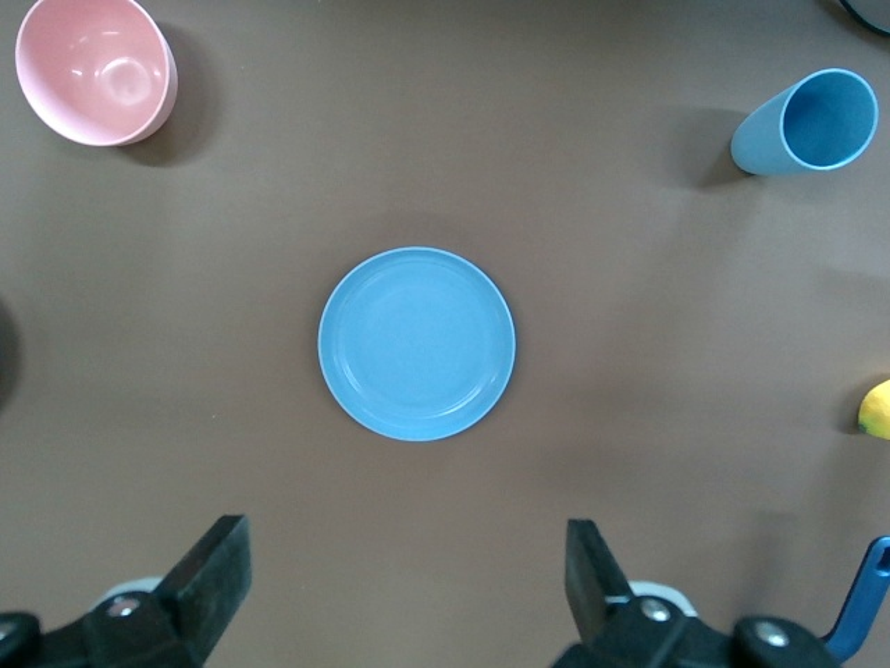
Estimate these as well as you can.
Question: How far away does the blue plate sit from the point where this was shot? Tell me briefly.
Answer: The z-distance from the camera to the blue plate is 56.1cm.

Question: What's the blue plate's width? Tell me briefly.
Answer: The true width of the blue plate is 20.1cm.

